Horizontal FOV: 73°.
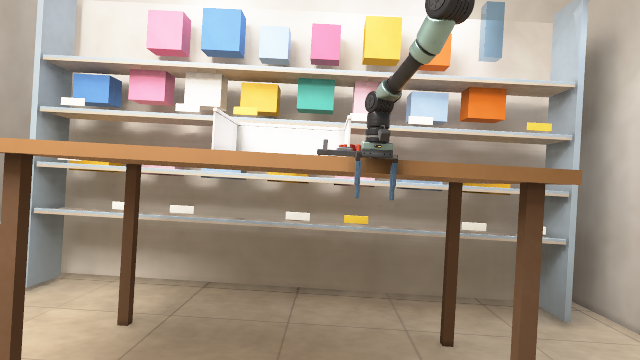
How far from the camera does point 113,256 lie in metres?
2.913

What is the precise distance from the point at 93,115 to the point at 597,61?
320.6 centimetres

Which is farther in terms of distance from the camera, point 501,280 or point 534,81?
point 501,280

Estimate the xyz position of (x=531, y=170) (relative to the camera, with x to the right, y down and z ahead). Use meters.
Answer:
(0.573, -0.026, 1.183)

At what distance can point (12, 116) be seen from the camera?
110.67 inches

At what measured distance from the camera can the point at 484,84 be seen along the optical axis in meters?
2.517

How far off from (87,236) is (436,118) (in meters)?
2.389

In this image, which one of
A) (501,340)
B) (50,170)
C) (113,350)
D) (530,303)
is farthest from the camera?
(50,170)

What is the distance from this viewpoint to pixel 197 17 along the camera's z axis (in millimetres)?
2907

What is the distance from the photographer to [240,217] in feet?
9.505

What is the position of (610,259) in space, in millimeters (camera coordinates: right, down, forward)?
(1752, 479, 2632)

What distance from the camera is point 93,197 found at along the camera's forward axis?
9.571ft

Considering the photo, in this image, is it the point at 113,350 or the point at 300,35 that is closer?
the point at 113,350

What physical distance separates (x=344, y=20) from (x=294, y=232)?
1.442m

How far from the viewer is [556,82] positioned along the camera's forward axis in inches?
97.04

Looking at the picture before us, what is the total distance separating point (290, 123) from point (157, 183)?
1062mm

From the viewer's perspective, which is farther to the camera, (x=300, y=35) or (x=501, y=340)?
(x=300, y=35)

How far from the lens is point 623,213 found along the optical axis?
2.540m

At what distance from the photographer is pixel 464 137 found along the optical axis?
261.7 cm

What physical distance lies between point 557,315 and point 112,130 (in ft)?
9.852

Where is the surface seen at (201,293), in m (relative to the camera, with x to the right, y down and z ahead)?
(-0.726, 0.696, 2.676)

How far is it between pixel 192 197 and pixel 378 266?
131.5cm

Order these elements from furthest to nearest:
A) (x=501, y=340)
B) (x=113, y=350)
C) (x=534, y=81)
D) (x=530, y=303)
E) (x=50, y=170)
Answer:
(x=50, y=170) → (x=534, y=81) → (x=501, y=340) → (x=113, y=350) → (x=530, y=303)
